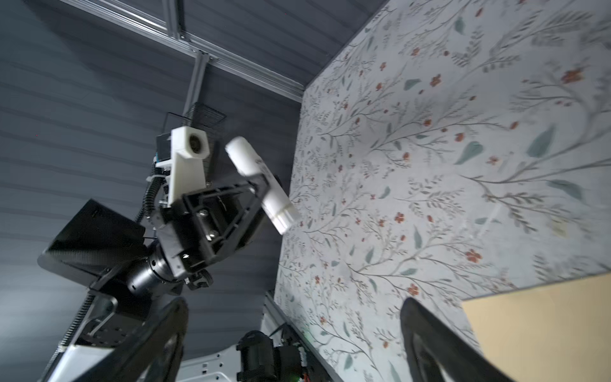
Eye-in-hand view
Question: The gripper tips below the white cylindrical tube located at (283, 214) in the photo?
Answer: Yes.

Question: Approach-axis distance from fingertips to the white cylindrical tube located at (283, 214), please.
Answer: 9.6 cm in the pointing direction.

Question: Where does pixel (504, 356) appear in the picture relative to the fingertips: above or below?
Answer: Pixel (504, 356) appears below the fingertips in the picture.

